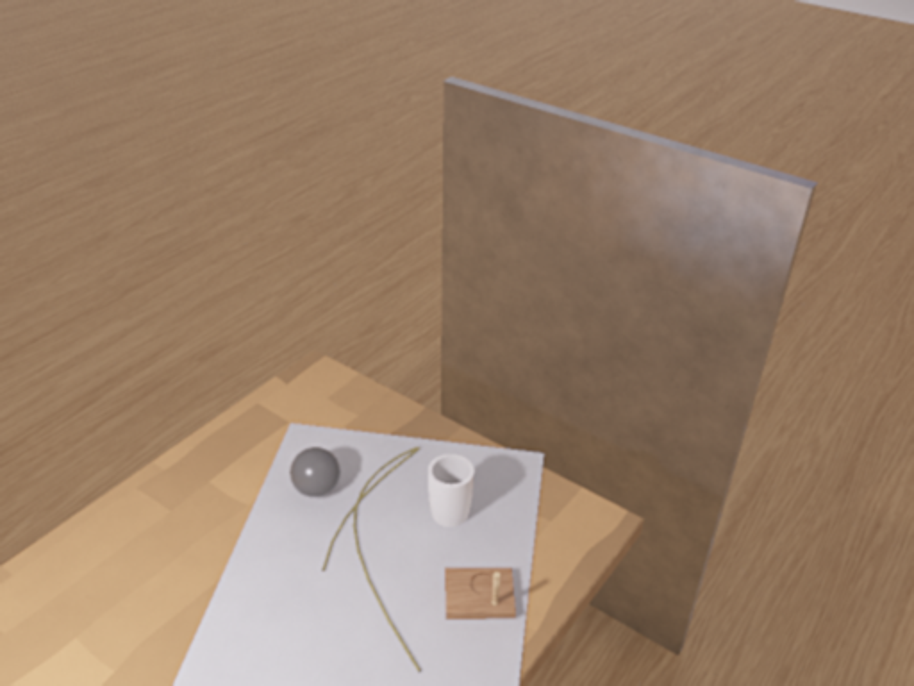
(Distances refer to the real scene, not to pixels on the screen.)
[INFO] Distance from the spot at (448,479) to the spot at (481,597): 147 millimeters
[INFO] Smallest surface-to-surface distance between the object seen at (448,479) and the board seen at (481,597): 61 millimeters
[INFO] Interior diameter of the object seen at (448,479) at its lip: 42 millimeters
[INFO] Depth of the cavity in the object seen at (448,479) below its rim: 62 millimeters
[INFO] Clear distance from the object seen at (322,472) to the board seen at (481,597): 160 millimeters
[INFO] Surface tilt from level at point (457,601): 0°
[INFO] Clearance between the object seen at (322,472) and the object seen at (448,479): 104 millimeters
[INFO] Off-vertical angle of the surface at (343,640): 90°
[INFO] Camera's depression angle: 37°
